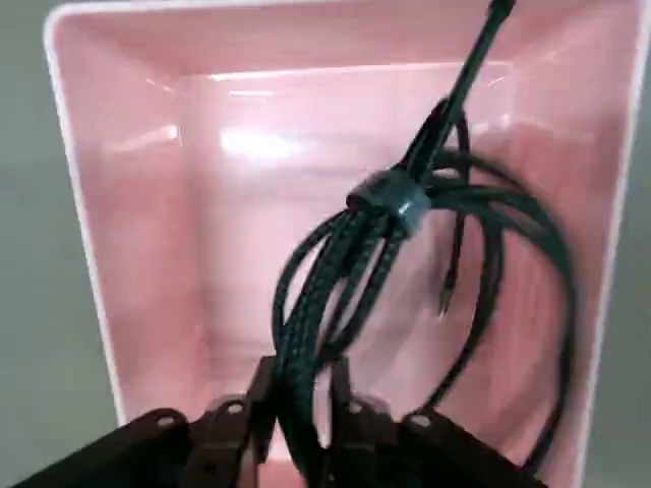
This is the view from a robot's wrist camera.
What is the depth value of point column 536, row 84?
Roughly 20.8 centimeters.
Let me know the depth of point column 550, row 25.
Roughly 17.5 centimeters.
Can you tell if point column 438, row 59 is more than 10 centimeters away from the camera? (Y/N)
Y.
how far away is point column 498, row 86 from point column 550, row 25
Roughly 5.4 centimeters.
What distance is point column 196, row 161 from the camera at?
Roughly 25.1 centimeters.
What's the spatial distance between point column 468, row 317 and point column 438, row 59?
Roughly 16.4 centimeters.
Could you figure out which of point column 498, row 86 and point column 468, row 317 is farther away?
Point column 468, row 317.
